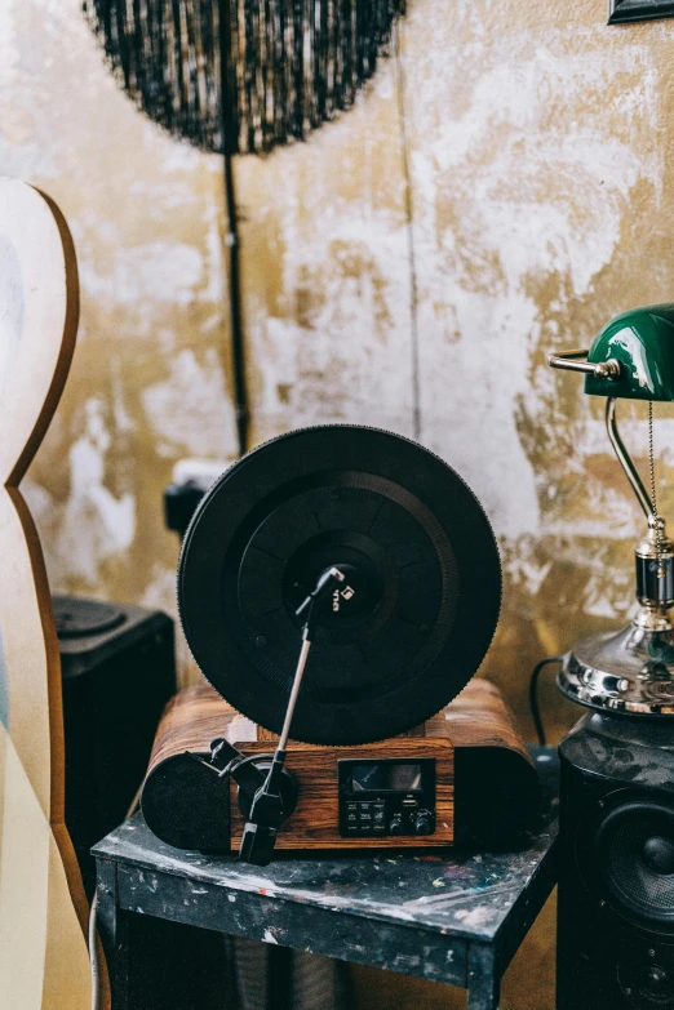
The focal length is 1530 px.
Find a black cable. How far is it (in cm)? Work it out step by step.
Pixel: (235, 307)
Endpoints: (227, 155), (243, 454)
Apparent size = √((243 − 227)² + (454 − 155)²) = 299 px
Real size ≈ 33.2 cm
Depth = focal length × real size / apparent size = 1530 × 33.2 / 299 = 169.9 cm
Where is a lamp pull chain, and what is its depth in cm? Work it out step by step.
Pixel: (653, 494)
Endpoints: (648, 400), (661, 578)
Apparent size = √((661 − 648)² + (578 − 400)²) = 178 px
Real size ≈ 16.1 cm
Depth = focal length × real size / apparent size = 1530 × 16.1 / 178 = 138.4 cm
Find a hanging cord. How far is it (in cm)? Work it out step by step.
Pixel: (411, 222)
Endpoints: (395, 25), (418, 435)
Apparent size = √((418 − 395)² + (435 − 25)²) = 411 px
Real size ≈ 42.0 cm
Depth = focal length × real size / apparent size = 1530 × 42.0 / 411 = 156.4 cm
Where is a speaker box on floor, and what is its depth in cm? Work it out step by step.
Pixel: (110, 710)
Endpoints: (89, 895), (120, 604)
Apparent size = √((120 − 89)² + (895 − 604)²) = 293 px
Real size ≈ 30.5 cm
Depth = focal length × real size / apparent size = 1530 × 30.5 / 293 = 159.3 cm
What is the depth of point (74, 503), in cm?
182.7
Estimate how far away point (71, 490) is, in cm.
182.5
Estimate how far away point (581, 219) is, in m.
1.524
